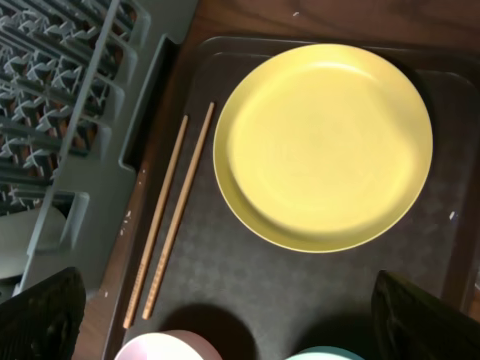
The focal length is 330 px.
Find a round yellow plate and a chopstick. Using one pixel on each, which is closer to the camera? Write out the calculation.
Round yellow plate: pixel (323, 139), depth ≈ 29.9 cm
Chopstick: pixel (157, 281), depth ≈ 34.4 cm
Comparison: 29.9 < 34.4
Answer: round yellow plate
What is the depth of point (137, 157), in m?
0.369
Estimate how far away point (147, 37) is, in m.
0.325
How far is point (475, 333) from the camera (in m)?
0.061
